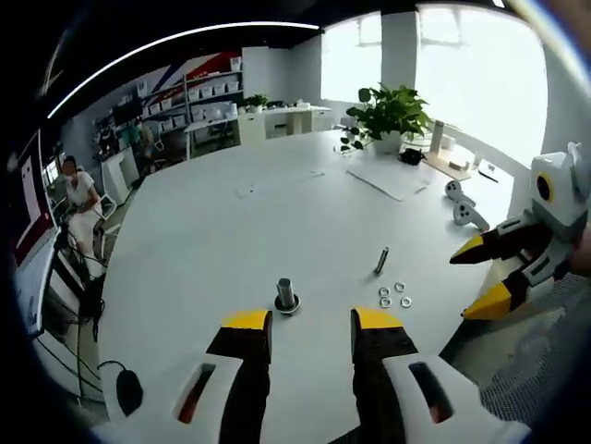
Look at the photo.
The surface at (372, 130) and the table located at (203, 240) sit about 781 mm from each other.
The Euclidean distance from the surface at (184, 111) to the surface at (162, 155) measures 1235 mm.
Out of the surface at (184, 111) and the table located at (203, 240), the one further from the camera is the surface at (184, 111).
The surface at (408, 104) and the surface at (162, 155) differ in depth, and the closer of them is the surface at (408, 104).
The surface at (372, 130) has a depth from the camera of 763 mm.
